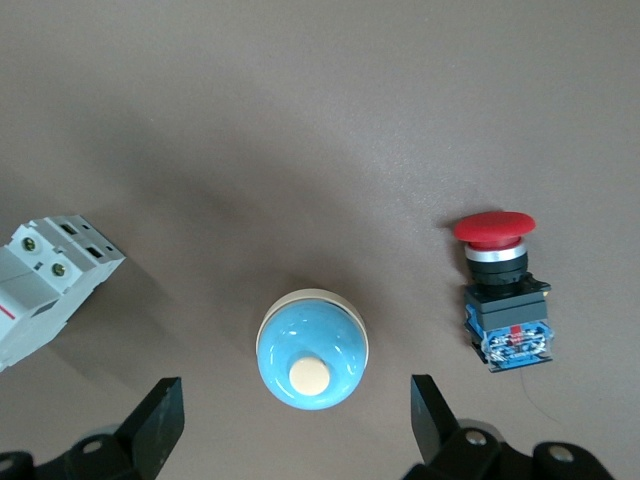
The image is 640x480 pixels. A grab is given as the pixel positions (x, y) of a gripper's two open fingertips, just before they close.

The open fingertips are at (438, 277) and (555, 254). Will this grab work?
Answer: Yes

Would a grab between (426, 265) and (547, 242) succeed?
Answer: Yes

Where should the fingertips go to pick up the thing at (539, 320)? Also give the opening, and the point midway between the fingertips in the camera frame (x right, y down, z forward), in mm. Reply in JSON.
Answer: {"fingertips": [[442, 296], [552, 272]], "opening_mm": 61, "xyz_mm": [96, 24, 211]}

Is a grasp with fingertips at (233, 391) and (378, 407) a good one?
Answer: No

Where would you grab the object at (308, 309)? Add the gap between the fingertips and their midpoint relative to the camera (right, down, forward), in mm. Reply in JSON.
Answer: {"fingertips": [[237, 333], [386, 350]], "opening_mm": 84, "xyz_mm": [-6, 56, 216]}

